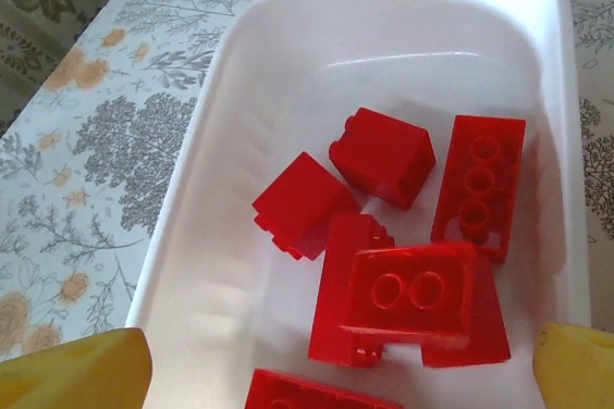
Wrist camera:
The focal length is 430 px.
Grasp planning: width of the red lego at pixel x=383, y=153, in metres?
Around 0.046 metres.

